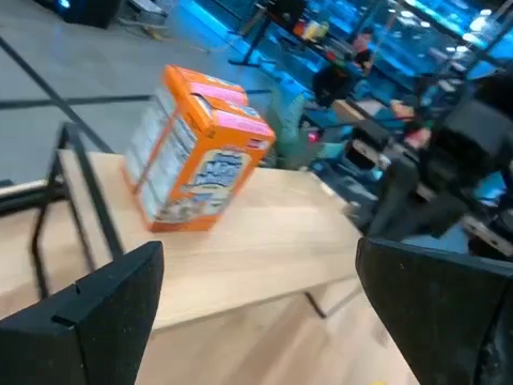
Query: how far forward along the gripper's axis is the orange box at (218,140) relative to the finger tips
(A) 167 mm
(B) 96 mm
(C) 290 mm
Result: (A) 167 mm
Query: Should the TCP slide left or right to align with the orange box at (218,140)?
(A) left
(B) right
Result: (A) left
